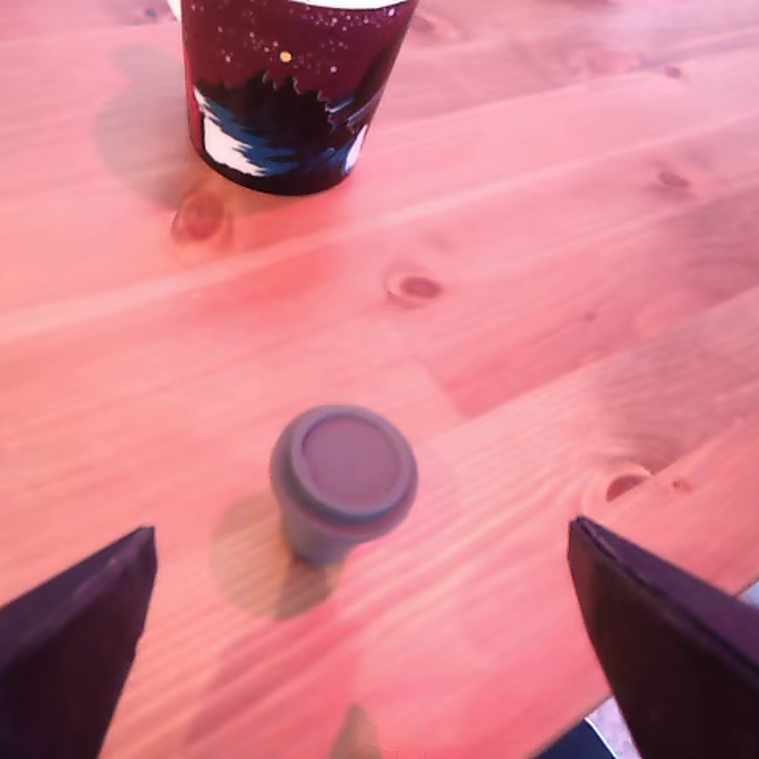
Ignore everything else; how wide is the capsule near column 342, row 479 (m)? Roughly 0.035 m
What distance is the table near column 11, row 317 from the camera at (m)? Roughly 0.222 m
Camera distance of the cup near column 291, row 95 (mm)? Roughly 237 mm
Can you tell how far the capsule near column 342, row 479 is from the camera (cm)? Roughly 16.4 cm
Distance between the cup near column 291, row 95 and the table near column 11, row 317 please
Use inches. Roughly 4.5 in
